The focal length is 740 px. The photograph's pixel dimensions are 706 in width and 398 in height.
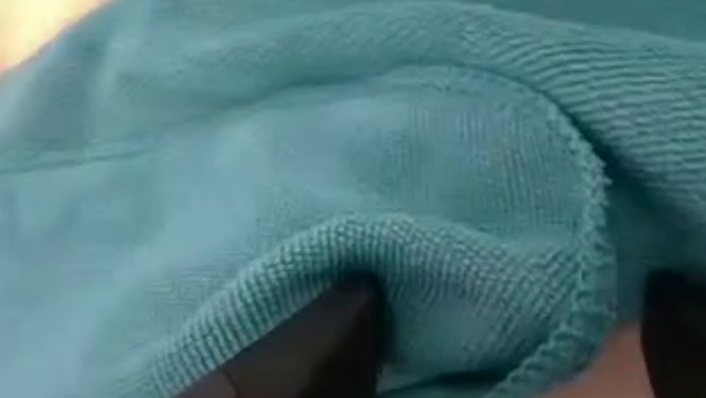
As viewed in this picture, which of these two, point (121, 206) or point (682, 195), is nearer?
point (682, 195)

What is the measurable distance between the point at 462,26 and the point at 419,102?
1.4 centimetres

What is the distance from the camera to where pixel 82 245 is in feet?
0.510

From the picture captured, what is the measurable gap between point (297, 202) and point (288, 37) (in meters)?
0.032

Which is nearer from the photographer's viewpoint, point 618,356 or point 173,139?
point 618,356

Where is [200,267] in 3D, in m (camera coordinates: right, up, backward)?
(-0.026, -0.012, -0.133)

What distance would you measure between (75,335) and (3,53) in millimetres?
95

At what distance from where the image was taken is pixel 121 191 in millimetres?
154

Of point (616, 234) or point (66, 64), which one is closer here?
point (616, 234)

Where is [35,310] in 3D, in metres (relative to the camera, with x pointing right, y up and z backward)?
(-0.063, -0.023, -0.158)

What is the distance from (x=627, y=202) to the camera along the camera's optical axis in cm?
9.9

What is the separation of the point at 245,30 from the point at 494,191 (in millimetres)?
64

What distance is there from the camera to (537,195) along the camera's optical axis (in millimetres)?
101

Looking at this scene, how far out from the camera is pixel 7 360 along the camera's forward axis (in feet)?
0.516

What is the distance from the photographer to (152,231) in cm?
14.7

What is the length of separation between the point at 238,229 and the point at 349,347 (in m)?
0.051

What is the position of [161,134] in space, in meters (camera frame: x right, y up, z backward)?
(-0.038, 0.013, -0.153)

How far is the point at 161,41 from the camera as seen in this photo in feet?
0.506

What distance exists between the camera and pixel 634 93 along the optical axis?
96mm

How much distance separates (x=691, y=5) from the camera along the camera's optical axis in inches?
4.27

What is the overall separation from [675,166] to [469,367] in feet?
0.131
